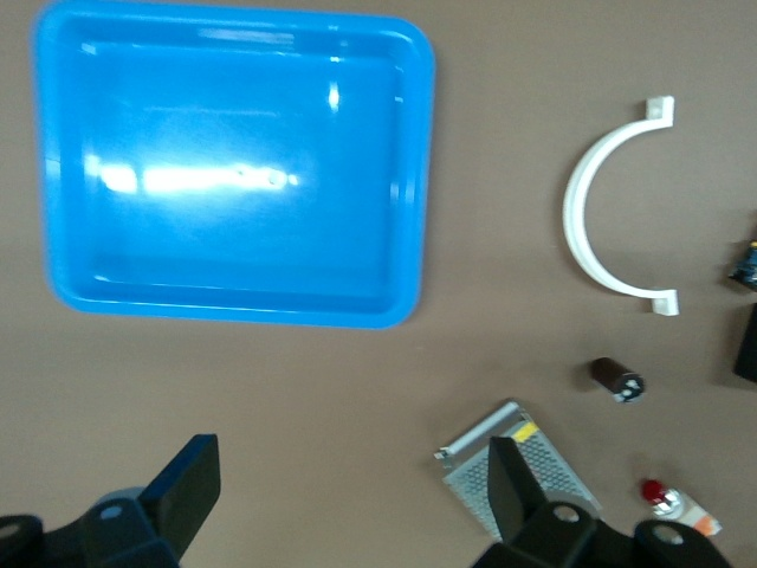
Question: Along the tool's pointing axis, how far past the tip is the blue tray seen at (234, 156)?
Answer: 0.271 meters

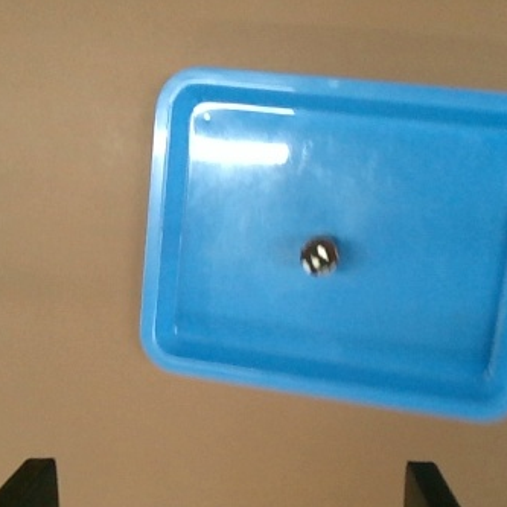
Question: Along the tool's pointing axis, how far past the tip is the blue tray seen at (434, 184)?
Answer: 0.345 meters

